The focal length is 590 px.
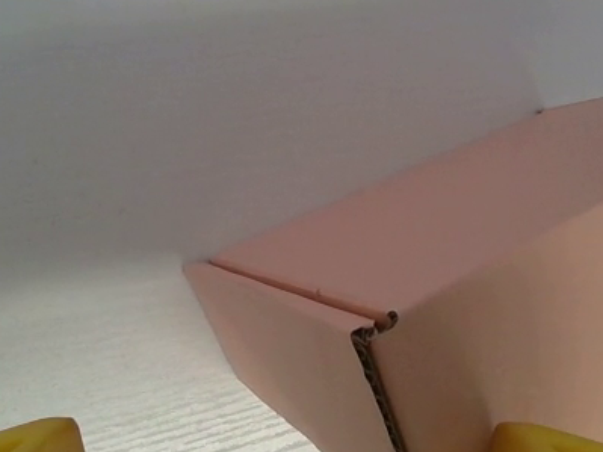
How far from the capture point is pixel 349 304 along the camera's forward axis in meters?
0.089

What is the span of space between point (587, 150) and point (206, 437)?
5.13 inches

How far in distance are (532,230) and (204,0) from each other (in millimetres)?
119

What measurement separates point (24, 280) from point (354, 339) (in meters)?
0.109

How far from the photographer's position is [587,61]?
23.7cm

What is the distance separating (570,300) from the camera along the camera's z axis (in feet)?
0.313

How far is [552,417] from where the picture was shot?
9.5 centimetres

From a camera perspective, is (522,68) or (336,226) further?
(522,68)

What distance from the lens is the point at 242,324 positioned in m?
0.133

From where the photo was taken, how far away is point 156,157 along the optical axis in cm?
16.7

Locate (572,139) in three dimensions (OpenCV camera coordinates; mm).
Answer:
(70, -22, 154)

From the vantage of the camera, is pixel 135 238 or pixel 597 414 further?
pixel 135 238

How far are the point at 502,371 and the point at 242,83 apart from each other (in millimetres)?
118

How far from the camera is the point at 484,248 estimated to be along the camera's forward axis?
0.094 m

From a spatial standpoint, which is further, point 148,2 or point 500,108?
point 500,108

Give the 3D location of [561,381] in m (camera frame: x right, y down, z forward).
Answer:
(0.042, 0.025, 0.096)

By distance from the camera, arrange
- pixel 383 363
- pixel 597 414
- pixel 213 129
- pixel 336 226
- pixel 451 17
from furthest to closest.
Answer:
pixel 451 17 → pixel 213 129 → pixel 336 226 → pixel 597 414 → pixel 383 363

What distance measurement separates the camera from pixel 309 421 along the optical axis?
118 mm

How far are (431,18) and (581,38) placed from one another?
0.072 metres

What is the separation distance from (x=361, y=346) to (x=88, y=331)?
106 millimetres

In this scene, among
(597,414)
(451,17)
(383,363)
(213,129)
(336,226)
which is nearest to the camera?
(383,363)

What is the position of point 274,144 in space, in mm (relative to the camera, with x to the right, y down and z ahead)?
(-8, -25, 182)

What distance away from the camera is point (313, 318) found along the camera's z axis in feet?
0.296
